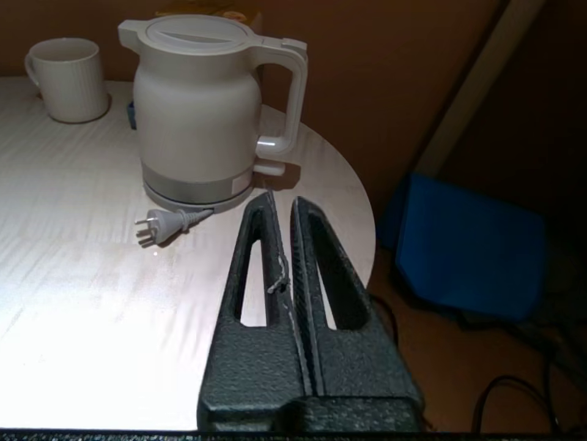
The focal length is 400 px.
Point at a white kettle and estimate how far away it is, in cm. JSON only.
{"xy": [196, 92], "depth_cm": 35.1}
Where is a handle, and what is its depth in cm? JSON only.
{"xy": [27, 59], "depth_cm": 53.5}
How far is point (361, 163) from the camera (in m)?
0.803
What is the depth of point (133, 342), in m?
0.331
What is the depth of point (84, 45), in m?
0.582
